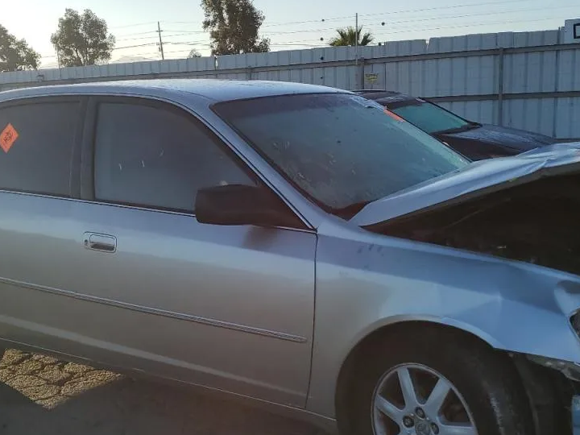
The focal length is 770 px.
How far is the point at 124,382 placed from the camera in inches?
177

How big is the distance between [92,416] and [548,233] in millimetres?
2462

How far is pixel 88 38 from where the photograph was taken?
66844 millimetres

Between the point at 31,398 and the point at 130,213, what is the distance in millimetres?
1474

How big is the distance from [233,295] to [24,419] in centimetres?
161

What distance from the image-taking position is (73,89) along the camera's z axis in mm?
4021

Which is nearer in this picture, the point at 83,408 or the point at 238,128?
the point at 238,128

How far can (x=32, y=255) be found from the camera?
3834 mm

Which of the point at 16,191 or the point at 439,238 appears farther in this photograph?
the point at 16,191

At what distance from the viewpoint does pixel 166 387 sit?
4390 mm

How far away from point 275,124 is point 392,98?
230 inches

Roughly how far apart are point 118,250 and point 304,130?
102 centimetres

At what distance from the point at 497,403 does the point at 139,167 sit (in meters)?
1.92

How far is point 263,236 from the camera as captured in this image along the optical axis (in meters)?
3.13

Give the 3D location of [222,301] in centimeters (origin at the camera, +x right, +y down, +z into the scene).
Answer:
(-28, 35, 320)

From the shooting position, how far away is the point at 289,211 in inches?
122

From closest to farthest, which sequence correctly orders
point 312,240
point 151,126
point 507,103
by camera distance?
point 312,240 < point 151,126 < point 507,103

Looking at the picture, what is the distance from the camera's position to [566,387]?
2728mm

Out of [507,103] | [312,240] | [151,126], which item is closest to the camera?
[312,240]

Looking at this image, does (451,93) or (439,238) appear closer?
(439,238)

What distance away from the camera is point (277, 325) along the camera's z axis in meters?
3.08

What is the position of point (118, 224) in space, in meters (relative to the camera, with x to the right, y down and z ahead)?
(-0.79, 0.03, 3.54)

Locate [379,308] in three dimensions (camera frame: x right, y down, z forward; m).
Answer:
(0.33, 0.33, 2.84)
